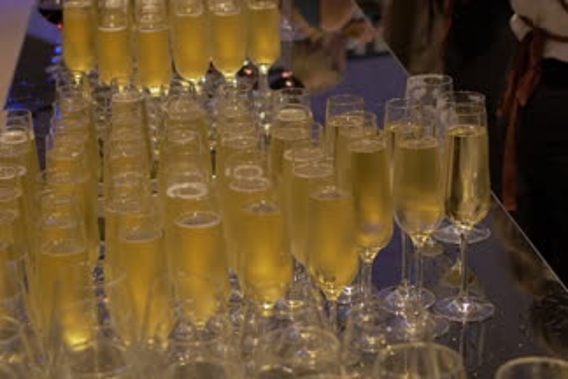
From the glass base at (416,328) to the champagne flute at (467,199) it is 0.19 metres.
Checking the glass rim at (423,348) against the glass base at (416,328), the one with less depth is the glass rim.
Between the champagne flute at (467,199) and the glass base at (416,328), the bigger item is the champagne flute.
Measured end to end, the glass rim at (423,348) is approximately 0.07 metres.
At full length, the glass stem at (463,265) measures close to 0.07 metres.
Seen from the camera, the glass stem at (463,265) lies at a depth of 1.82 metres.
